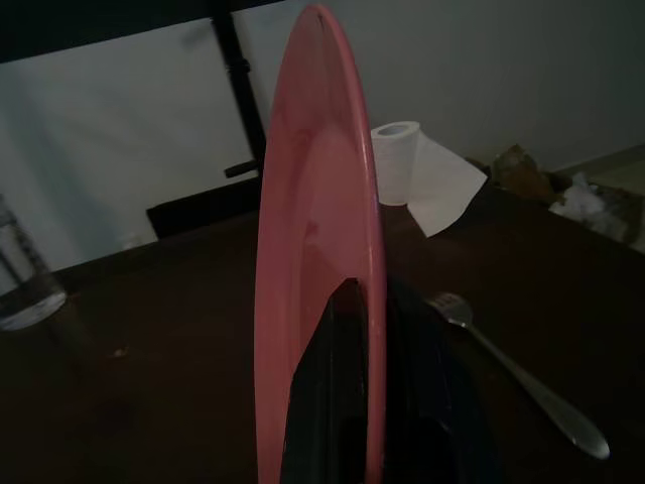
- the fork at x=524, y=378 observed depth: 0.24 metres
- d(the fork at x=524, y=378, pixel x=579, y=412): 0.03 metres
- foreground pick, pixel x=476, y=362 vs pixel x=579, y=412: pixel x=579, y=412
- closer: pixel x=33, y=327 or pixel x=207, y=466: pixel x=207, y=466
